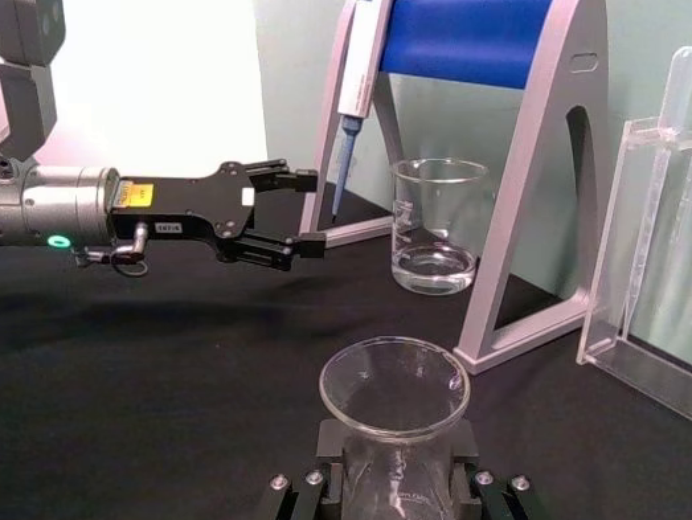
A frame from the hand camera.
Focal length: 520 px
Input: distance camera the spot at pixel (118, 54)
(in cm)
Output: 86.2
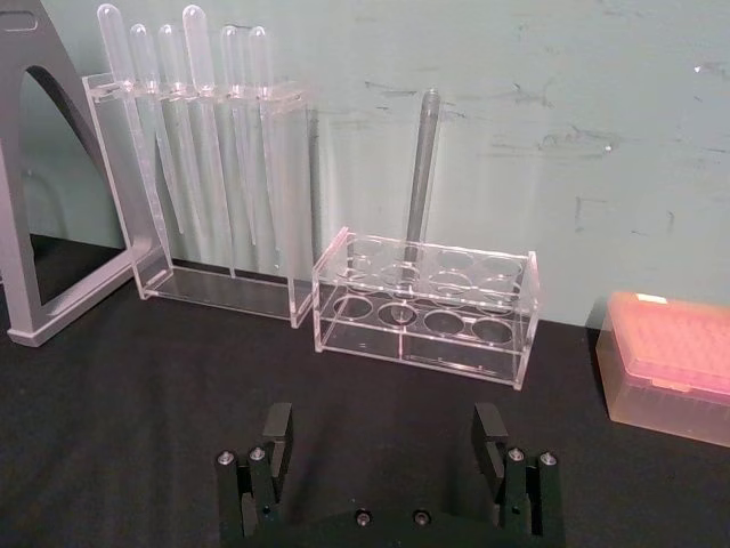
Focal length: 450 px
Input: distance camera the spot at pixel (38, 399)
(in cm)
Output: 29.6
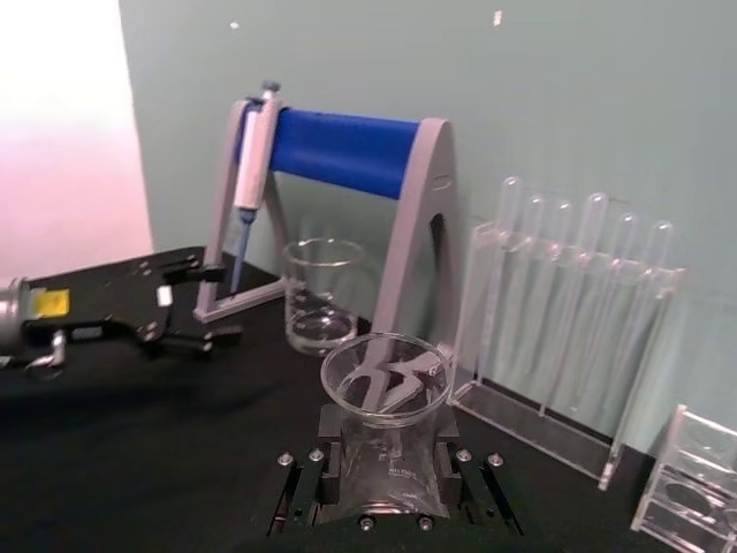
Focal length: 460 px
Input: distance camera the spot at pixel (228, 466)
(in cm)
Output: 36.2
